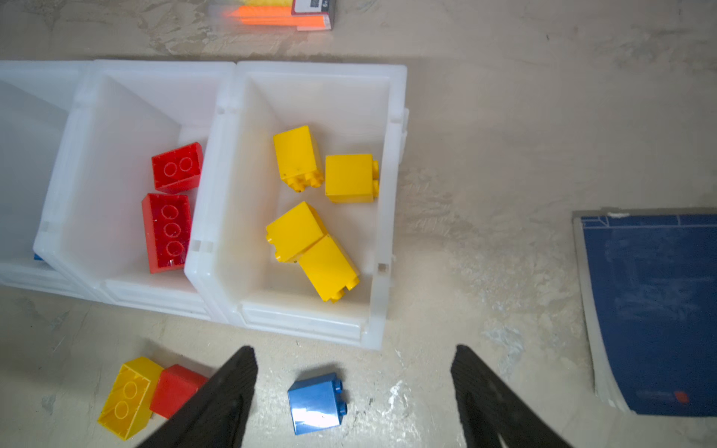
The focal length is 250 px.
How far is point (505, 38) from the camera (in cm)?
24.1
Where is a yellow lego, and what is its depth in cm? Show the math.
Position in the image: (125, 414)
Edge pixels: (112, 389), (149, 405)
Size in the image = √((149 - 112)² + (405 - 389)²) = 40 px
Actual size ≈ 3.5 cm
Distance = focal length × actual size / size in the image = 250 × 3.5 / 40 = 21.9 cm
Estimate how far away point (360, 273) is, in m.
0.22
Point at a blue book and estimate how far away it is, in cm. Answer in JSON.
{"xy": [646, 258], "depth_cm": 19.0}
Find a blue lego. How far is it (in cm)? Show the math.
Position in the image: (317, 405)
Edge pixels: (290, 409), (340, 398)
Size in the image = √((340 - 290)² + (409 - 398)²) = 51 px
Actual size ≈ 4.1 cm
Distance = focal length × actual size / size in the image = 250 × 4.1 / 51 = 20.1 cm
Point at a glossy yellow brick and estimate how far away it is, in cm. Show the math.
Position in the image: (325, 262)
Edge pixels: (311, 246), (344, 290)
Size in the image = √((344 - 311)² + (290 - 246)²) = 55 px
Actual size ≈ 4.0 cm
Distance = focal length × actual size / size in the image = 250 × 4.0 / 55 = 18.2 cm
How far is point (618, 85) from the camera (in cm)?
22.1
